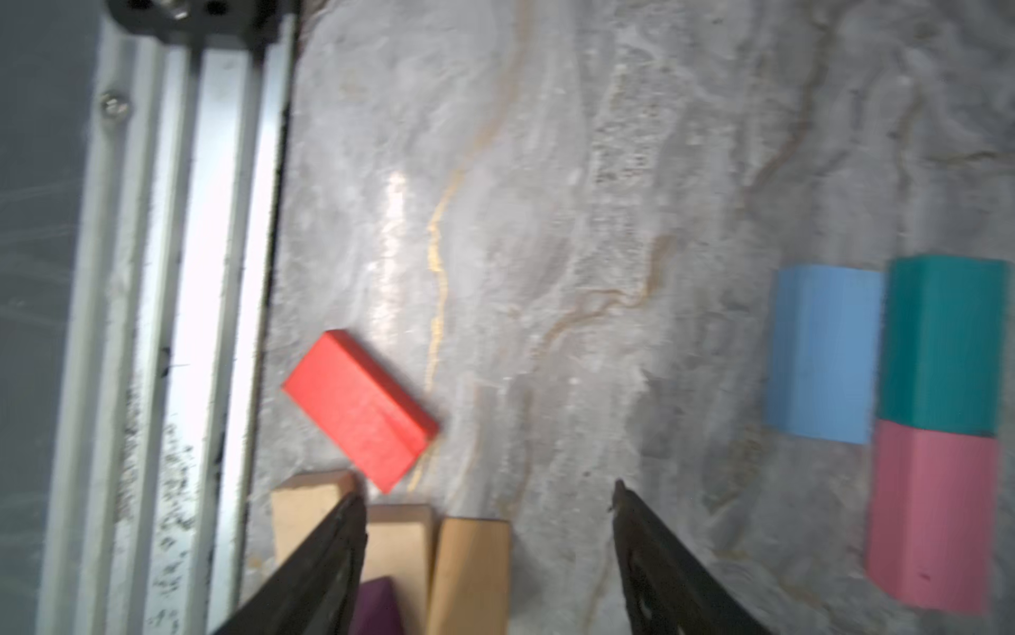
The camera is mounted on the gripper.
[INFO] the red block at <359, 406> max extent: 6.0 cm
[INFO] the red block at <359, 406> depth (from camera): 14.0 cm
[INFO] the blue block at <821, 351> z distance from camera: 13.2 cm
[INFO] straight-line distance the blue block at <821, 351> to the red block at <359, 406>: 17.7 cm
